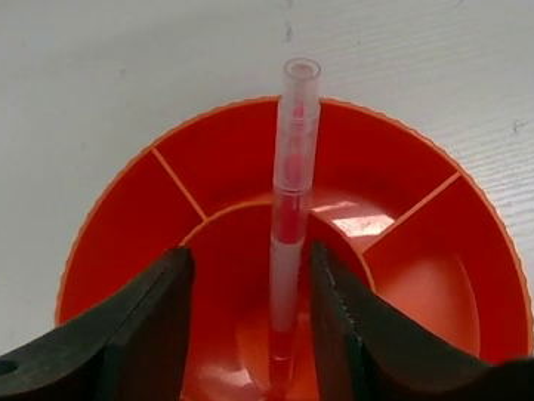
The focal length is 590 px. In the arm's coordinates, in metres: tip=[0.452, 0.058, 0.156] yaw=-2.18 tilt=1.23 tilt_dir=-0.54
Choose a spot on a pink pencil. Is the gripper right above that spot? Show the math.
Pink pencil: pixel (292, 222)
Spot straight below the gripper: (312, 317)
Error right in the image ~ 0.011 m (as if seen from straight overhead; perspective puts the point's pixel left of the landing spot)
Error up in the image ~ 0.007 m
Image right, in the arm's axes = (cos(yaw), sin(yaw)) = (cos(-2.18), sin(-2.18)) = (-0.572, -0.820)
Image up, in the arm's axes = (-sin(yaw), cos(yaw)) = (0.820, -0.572)
Move = error right * image right + error up * image up = 0.011 * (-0.572, -0.820) + 0.007 * (0.820, -0.572) = (-0.001, -0.013) m
Target = tip + move = (0.452, 0.058) + (-0.001, -0.013) = (0.451, 0.045) m
Length of the move = sqrt((-0.001)**2 + (-0.013)**2) = 0.013 m
Lined up (within 0.02 m)? 0.013 < 0.02, so yes
